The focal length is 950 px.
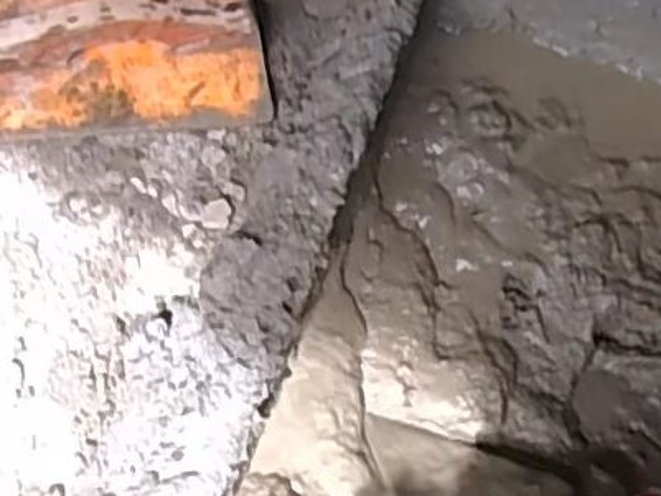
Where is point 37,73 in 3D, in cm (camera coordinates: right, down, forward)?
(-21.5, -12.8, 68.0)

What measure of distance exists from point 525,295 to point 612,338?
0.205 feet

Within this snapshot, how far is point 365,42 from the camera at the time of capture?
606 millimetres

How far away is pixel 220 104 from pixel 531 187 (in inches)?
8.97

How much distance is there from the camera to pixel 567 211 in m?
0.648

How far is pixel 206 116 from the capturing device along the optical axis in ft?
2.252

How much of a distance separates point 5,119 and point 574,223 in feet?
1.323

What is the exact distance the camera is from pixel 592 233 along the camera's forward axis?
64.0cm

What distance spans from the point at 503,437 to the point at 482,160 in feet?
0.614

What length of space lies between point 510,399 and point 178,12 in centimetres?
34.7

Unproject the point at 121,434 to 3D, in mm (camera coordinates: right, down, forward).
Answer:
(-132, 118, 596)

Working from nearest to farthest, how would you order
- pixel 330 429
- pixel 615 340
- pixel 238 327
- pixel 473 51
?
pixel 238 327 < pixel 330 429 < pixel 615 340 < pixel 473 51

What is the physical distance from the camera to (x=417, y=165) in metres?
0.672

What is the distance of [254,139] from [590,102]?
242mm

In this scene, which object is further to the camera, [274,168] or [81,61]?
[81,61]

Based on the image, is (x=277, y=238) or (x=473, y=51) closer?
(x=277, y=238)

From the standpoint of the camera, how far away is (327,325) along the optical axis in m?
0.616

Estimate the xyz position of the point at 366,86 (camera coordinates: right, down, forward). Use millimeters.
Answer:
(22, -100, 587)

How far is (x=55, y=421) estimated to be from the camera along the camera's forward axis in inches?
24.07

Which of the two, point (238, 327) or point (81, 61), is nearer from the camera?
point (238, 327)

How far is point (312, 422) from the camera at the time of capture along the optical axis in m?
0.581

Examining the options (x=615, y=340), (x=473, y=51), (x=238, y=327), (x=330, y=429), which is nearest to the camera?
(x=238, y=327)

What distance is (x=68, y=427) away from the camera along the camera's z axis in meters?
0.610
